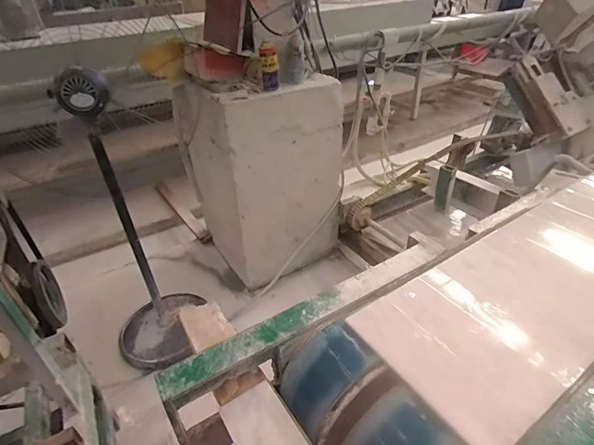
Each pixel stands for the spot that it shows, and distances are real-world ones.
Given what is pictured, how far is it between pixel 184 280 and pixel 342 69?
4.838ft

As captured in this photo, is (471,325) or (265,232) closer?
(471,325)

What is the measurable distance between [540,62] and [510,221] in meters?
0.86

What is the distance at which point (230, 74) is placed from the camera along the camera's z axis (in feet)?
4.52

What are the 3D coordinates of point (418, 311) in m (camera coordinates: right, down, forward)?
(0.230, 0.170, 0.688)

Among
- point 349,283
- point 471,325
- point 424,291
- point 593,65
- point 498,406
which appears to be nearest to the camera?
point 498,406

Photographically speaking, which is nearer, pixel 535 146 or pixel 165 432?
pixel 165 432

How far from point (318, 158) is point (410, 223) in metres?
0.91

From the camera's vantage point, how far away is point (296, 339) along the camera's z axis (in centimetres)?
73.1

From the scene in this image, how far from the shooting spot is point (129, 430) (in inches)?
51.03

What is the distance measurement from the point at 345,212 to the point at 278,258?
1.302 feet

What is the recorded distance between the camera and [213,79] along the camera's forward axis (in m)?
1.36

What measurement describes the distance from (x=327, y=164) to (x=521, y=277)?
39.59 inches

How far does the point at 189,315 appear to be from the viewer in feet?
2.82

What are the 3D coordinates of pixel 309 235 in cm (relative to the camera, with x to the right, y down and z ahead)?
(6.3, 6.3, 176.2)

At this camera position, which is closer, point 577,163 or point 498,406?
point 498,406

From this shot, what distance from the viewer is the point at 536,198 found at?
3.304 ft

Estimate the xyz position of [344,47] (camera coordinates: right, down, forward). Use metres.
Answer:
(0.259, -0.950, 1.964)

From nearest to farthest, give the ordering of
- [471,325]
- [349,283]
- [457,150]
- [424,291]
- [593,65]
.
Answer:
1. [471,325]
2. [424,291]
3. [349,283]
4. [593,65]
5. [457,150]

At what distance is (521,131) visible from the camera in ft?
7.75

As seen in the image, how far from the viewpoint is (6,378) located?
0.98 metres

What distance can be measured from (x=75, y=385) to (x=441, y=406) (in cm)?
93.0

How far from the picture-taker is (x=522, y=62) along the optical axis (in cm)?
133.7
